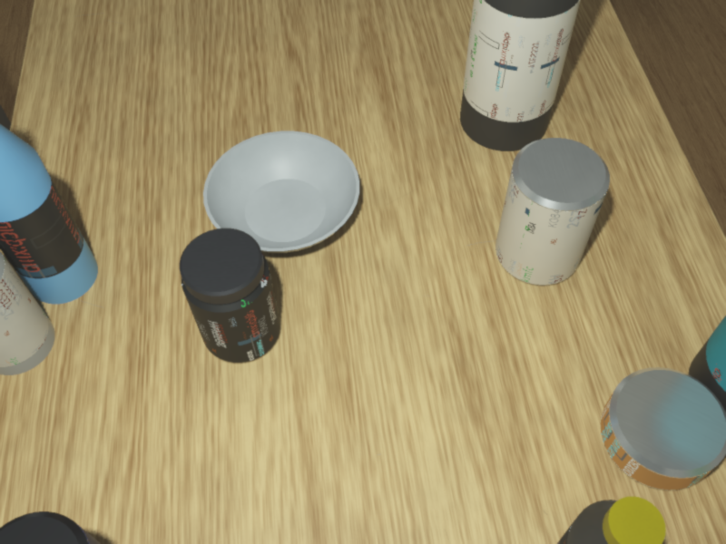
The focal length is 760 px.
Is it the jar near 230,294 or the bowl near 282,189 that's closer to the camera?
The jar
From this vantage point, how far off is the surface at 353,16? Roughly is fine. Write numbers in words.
Eighty-six centimetres
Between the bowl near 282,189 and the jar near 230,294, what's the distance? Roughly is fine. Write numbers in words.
Twenty centimetres
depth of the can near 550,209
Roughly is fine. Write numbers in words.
Fifty-six centimetres
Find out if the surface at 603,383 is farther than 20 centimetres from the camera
Yes
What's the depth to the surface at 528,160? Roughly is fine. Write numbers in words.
Fifty-eight centimetres
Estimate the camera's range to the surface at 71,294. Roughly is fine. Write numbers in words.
Sixty-four centimetres
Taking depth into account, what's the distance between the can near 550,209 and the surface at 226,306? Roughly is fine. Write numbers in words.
Twenty-five centimetres
